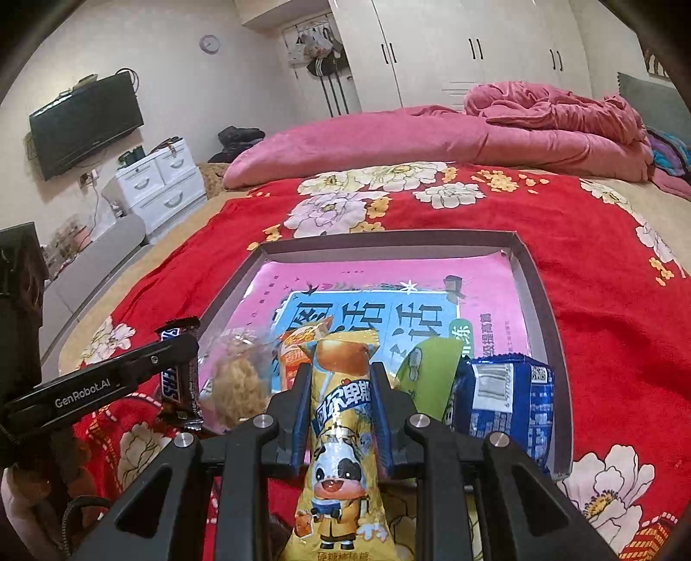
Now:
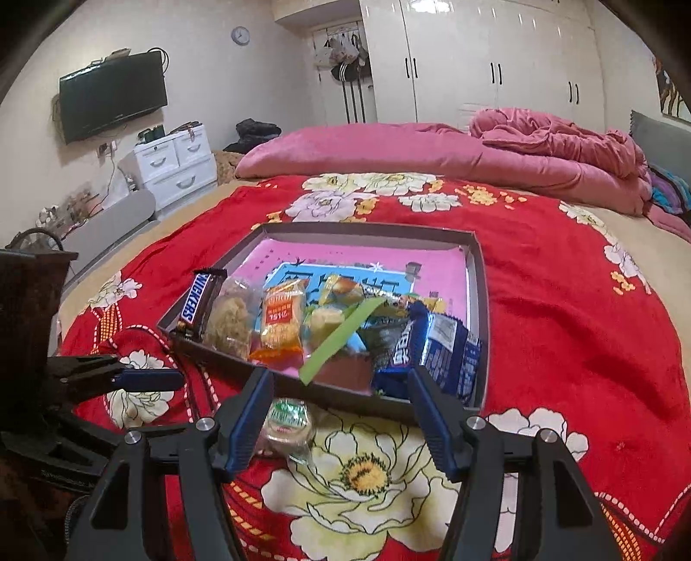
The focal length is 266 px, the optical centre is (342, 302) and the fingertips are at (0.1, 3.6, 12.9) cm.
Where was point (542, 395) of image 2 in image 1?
[614, 429]
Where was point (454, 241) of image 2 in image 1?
[493, 244]
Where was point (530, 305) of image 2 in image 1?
[591, 317]
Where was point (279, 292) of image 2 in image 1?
[297, 343]
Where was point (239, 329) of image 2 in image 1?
[253, 404]
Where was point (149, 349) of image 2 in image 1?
[151, 422]
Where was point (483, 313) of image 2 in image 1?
[551, 340]
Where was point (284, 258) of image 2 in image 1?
[293, 285]
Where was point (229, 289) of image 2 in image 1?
[230, 347]
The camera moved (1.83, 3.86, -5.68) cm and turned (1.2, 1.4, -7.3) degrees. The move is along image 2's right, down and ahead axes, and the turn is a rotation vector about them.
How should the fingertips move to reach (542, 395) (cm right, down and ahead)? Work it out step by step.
In image 1: (614, 429)
Lens distortion: too large to triangulate
Estimated depth ≈ 14.7 cm
Right of the camera ≈ 14.8 cm
Down from the camera ≈ 7.0 cm
Offset = (right, down, depth) - fingertips = (14.8, 7.0, 14.7) - (0.1, 3.6, 12.9) = (14.7, 3.4, 1.8) cm
Would closing now pinch that exact spot? no
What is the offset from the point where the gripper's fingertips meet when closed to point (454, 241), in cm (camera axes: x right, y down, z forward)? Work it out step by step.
In image 1: (493, 244)
Lens distortion: too large to triangulate
Estimated depth ≈ 29.6 cm
Right of the camera ≈ 13.5 cm
Down from the camera ≈ -7.4 cm
Offset = (right, down, depth) - fingertips = (13.5, -7.4, 29.6) - (0.1, 3.6, 12.9) = (13.4, -11.0, 16.7) cm
Would closing now pinch that exact spot? no
